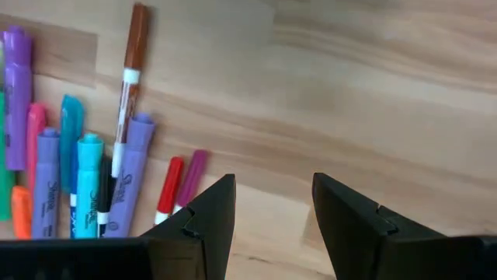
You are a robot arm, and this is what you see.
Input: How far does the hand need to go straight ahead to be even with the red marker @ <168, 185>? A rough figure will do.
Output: approx. 7cm
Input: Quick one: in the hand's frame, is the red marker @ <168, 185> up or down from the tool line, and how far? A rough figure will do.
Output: down: 5cm
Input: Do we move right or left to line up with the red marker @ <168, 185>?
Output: left
